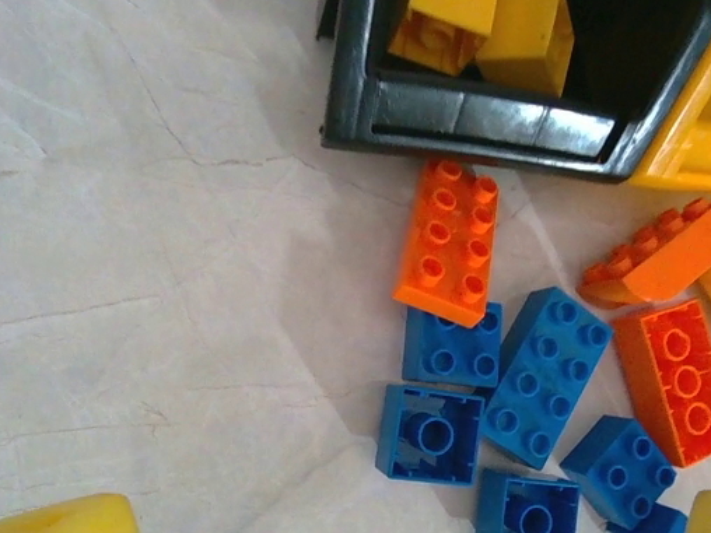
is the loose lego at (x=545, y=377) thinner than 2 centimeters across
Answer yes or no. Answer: no
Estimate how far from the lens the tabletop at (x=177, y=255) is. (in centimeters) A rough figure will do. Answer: Looks like 19 centimeters.
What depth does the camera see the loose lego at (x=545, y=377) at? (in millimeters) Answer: The camera is 208 millimeters from the loose lego at (x=545, y=377).
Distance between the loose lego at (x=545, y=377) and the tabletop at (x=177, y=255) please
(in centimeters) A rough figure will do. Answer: My estimate is 14 centimeters.
